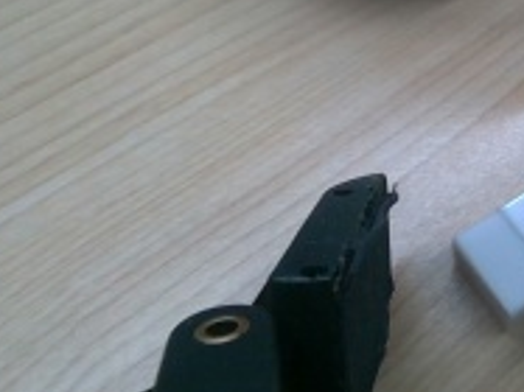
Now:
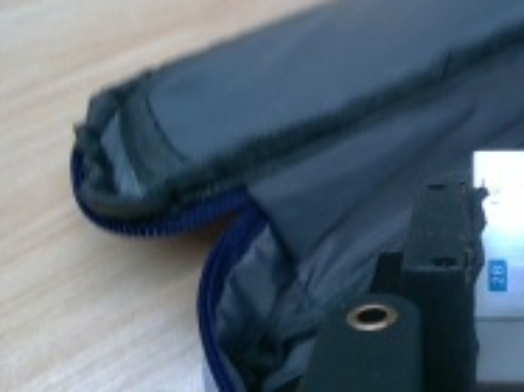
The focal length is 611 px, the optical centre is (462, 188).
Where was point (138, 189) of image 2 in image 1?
out of view
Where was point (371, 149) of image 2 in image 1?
out of view
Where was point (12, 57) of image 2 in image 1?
out of view
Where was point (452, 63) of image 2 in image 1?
out of view
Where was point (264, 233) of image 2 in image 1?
out of view
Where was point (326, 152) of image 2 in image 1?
out of view
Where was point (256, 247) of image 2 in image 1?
out of view
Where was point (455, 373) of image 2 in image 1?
on the gripper
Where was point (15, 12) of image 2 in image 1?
out of view
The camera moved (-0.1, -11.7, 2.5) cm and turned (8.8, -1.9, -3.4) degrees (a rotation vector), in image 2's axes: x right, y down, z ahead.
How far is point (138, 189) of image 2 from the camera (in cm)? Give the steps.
In image 1: out of view, so can't triangulate
Depth by eye ≈ 14.4 cm
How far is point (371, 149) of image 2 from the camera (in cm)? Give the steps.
In image 1: out of view, so can't triangulate
Depth by eye ≈ 16.7 cm
